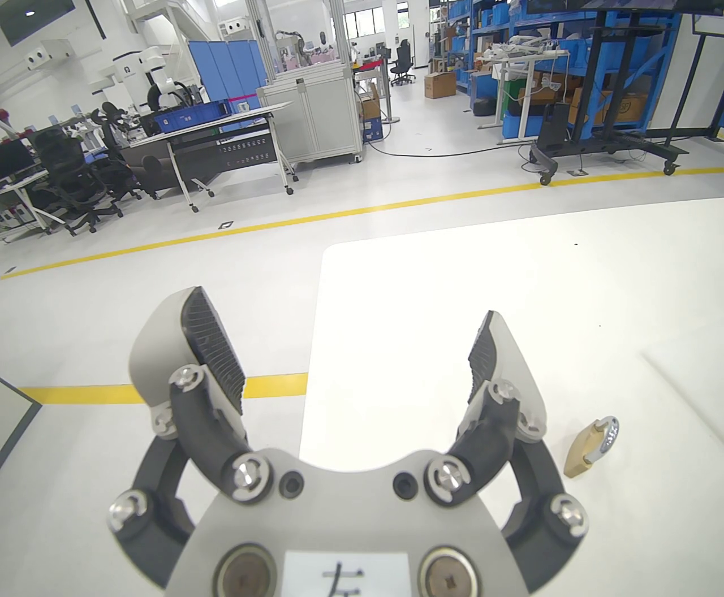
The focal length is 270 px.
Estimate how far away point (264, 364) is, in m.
1.248
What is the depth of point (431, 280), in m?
0.408
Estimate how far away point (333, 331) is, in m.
0.371
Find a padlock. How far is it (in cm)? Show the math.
Location: (590, 445)
Opposite edges: (578, 433), (601, 457)
Size in the image = sqrt((601 - 578)^2 + (457 - 433)^2) = 33 px
Actual size: about 2.7 cm
Depth = focal length * actual size / size in the image = 270 * 2.7 / 33 = 22.1 cm
